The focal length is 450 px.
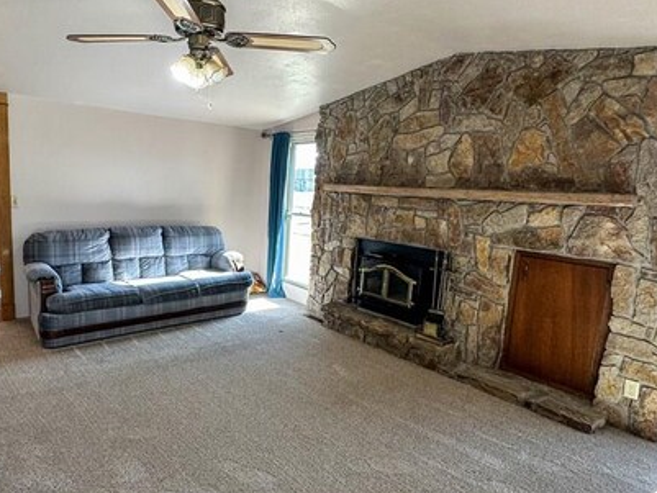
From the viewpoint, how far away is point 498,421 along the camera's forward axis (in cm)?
318

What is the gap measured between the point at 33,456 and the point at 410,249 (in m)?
3.36

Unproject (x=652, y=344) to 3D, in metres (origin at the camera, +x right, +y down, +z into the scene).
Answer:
(2.04, 0.63, 3.18)

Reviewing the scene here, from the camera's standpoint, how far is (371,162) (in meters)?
4.65

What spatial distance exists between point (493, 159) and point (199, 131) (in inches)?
138

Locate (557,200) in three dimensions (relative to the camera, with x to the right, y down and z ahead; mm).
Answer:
(1581, -325, 3405)

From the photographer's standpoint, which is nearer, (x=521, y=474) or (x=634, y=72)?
(x=521, y=474)

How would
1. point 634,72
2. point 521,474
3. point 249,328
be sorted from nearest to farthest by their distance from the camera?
point 521,474, point 634,72, point 249,328

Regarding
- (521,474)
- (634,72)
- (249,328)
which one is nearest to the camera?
(521,474)

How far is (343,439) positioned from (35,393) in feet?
6.90

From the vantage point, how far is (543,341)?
12.1 feet

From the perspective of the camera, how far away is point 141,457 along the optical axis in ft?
7.58

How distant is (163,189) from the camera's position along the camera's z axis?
528cm

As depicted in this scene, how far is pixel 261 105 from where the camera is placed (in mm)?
4836

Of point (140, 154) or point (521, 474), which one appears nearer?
point (521, 474)

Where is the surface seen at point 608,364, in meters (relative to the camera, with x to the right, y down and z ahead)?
(1.86, 0.80, 3.33)

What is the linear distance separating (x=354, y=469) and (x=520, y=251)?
2189 millimetres

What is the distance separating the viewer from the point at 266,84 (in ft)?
13.7

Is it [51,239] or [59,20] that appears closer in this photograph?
[59,20]

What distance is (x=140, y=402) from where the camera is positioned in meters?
2.88

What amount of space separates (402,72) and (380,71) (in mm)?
236

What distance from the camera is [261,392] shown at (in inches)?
127

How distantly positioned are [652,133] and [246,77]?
119 inches
